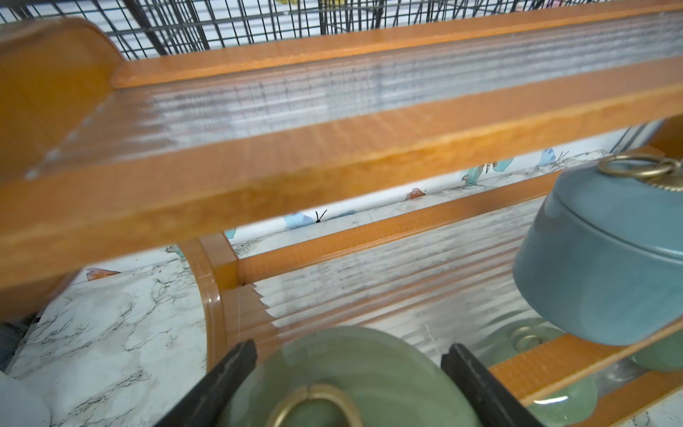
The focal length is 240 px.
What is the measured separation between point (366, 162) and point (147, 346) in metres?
0.397

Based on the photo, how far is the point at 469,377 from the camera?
0.074 metres

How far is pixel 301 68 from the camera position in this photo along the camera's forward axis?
0.356 feet

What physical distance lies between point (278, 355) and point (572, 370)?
0.171 metres

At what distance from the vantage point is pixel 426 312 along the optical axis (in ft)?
1.046

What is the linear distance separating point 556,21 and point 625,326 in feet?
0.533

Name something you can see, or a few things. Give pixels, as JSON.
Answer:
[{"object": "green tea canister", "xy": [343, 377]}]

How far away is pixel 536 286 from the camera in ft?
0.498

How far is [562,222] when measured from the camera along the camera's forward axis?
0.426 ft

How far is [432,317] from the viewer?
0.315m

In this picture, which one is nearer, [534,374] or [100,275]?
[534,374]

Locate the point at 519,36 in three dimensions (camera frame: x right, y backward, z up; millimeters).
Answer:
(95, -130, 92)

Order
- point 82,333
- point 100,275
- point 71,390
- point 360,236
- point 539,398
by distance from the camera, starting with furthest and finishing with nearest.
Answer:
point 100,275 → point 82,333 → point 71,390 → point 360,236 → point 539,398

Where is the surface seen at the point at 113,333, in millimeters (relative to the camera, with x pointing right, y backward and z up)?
(-307, -316, -144)

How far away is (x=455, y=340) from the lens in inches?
11.66

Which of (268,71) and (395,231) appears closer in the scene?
(268,71)

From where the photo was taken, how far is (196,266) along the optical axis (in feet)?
0.438

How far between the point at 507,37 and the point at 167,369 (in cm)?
42.8
